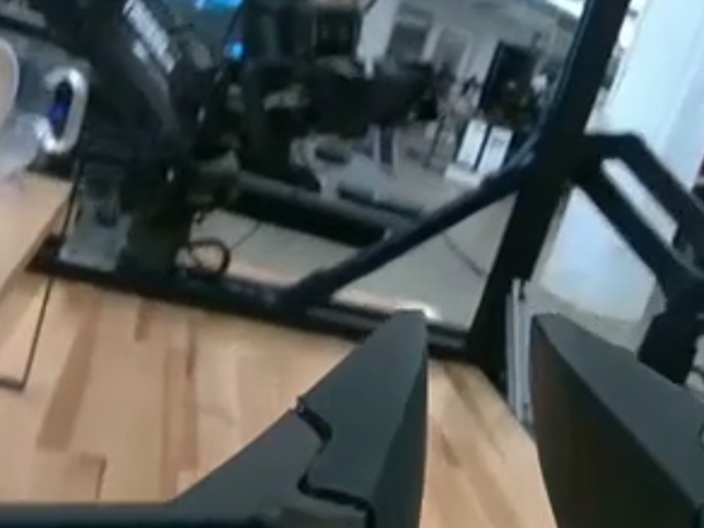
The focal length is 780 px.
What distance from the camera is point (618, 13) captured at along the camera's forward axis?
730mm

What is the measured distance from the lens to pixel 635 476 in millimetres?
69

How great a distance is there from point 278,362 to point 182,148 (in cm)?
22.6

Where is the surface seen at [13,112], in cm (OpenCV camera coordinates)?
(-17.2, -7.8, 40.6)

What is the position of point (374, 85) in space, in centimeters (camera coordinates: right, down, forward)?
(2.1, -15.4, 66.7)

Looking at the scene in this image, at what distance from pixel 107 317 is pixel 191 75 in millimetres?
236

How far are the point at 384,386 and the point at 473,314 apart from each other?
0.786 m

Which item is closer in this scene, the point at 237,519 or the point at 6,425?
the point at 237,519

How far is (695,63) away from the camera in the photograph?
383.5 cm

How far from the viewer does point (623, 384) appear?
80 mm

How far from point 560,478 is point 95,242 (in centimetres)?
71.6

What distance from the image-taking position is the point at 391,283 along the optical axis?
0.879m

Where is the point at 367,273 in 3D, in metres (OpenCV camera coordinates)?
(0.019, 0.009, 0.840)

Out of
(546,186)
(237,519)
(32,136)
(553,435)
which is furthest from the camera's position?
(546,186)

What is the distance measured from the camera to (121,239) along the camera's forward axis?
75.5 cm

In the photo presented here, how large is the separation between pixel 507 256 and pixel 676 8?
11.823ft

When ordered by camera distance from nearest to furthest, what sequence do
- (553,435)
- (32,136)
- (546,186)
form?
(553,435) < (32,136) < (546,186)

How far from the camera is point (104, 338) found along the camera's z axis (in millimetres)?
613

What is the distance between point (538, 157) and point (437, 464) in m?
0.358

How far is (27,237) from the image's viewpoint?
41.5cm

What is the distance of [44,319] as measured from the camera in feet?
2.003

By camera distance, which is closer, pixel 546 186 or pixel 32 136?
pixel 32 136

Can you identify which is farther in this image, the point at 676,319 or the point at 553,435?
the point at 676,319
